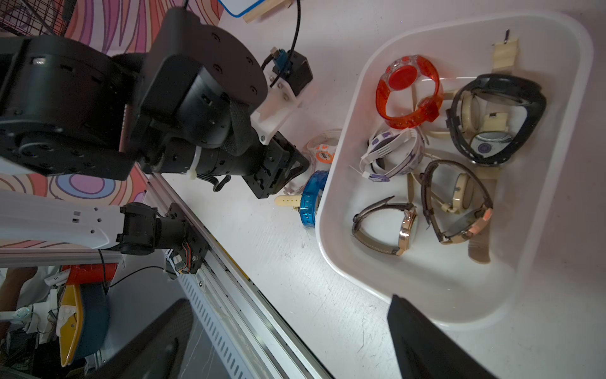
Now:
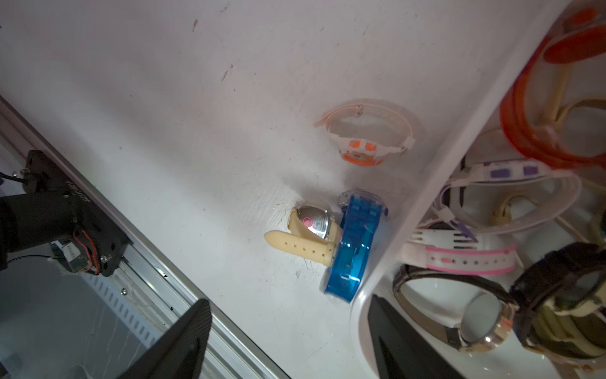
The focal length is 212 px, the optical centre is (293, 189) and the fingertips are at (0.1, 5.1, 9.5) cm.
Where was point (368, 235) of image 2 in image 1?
[319, 184]
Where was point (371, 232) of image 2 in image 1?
[321, 183]
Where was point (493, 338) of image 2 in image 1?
[403, 231]
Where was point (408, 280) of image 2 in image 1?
[360, 223]
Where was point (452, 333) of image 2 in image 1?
[396, 248]
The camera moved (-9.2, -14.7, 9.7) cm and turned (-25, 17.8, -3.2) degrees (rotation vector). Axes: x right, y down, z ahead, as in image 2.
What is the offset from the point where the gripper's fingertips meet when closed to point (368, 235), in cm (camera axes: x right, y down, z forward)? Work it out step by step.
In image 1: (319, 184)
Lens distortion: small
Corrected for the turn = (319, 184) rotated by (25, -17.8, 3.2) degrees = (254, 82)
Disparity in y = 82 - 235 = -153 px
Pixels from centre = 82 - 189 = -107 px
Depth = (focal length * move down - pixels from centre * move ahead) / disparity = (212 * (-14.7) - (-107) * 9.7) / (-153) = (-3116.4 - (-1037.9)) / (-153) = -2078.5 / (-153) = 13.6 cm
Right of the camera ≈ 4.8 cm
Down from the camera ≈ 2.8 cm
From the fingertips = (right, down, depth) - fingertips = (4.8, 2.8, 13.6) - (0.1, 5.1, 9.5) = (4.7, -2.3, 4.1) cm
Would closing now pinch that exact spot? no
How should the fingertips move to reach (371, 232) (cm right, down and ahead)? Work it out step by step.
In image 1: (321, 183)
Lens distortion: small
Corrected for the turn = (321, 183) rotated by (25, -17.8, 3.2) degrees = (256, 81)
Disparity in y = 81 - 232 = -151 px
Pixels from centre = 81 - 189 = -108 px
Depth = (focal length * move down - pixels from centre * move ahead) / disparity = (212 * (-14.7) - (-108) * 9.7) / (-151) = (-3116.4 - (-1047.6)) / (-151) = -2068.8 / (-151) = 13.7 cm
Right of the camera ≈ 5.0 cm
Down from the camera ≈ 2.6 cm
From the fingertips = (right, down, depth) - fingertips = (5.0, 2.6, 13.7) - (0.1, 5.1, 9.5) = (4.9, -2.5, 4.2) cm
Would closing now pinch that exact spot? no
